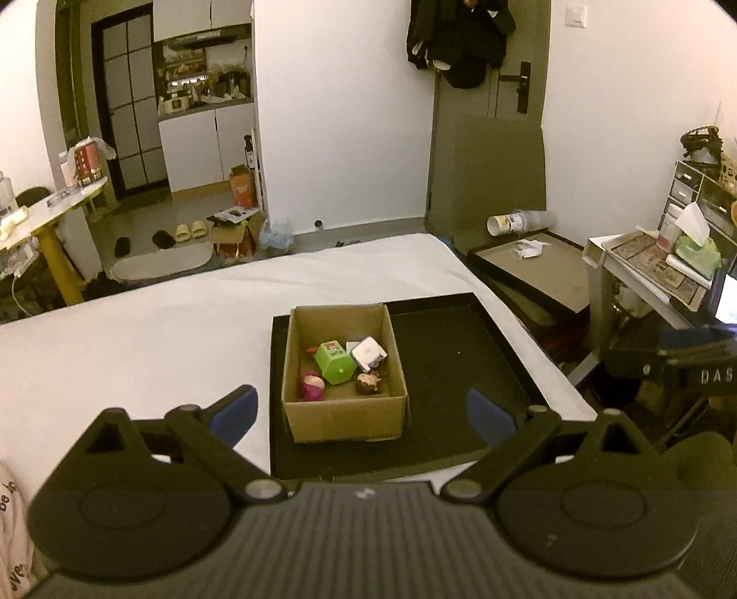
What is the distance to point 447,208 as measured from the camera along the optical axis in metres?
1.601

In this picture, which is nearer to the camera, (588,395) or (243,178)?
(588,395)

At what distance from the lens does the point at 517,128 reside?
0.903m

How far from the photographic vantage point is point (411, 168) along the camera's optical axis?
1.664 meters

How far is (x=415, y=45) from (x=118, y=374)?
152.9cm

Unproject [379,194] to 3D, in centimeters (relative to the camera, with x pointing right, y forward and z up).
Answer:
(5.8, 170.4, 57.7)

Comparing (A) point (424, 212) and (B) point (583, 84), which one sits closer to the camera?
(B) point (583, 84)

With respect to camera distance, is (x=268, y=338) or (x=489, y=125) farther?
(x=489, y=125)

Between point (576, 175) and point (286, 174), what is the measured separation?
1230mm

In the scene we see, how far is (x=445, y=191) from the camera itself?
62.20 inches

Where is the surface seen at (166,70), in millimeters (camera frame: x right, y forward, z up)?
(-1588, 1866, 1862)

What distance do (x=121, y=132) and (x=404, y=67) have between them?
235.7 cm

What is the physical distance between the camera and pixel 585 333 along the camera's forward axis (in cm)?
78.0

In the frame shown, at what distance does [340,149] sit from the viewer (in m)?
1.506

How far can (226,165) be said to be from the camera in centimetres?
222.8

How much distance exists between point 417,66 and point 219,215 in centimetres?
118.3

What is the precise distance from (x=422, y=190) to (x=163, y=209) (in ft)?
5.868

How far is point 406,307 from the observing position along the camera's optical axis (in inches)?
25.38

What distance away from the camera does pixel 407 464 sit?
0.409m

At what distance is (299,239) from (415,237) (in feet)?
2.987

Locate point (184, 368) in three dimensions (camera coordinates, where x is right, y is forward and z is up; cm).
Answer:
(-32.4, 53.8, -11.1)

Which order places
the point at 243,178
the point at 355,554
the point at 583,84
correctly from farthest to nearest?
1. the point at 243,178
2. the point at 583,84
3. the point at 355,554

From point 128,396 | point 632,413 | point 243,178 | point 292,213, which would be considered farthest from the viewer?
point 243,178
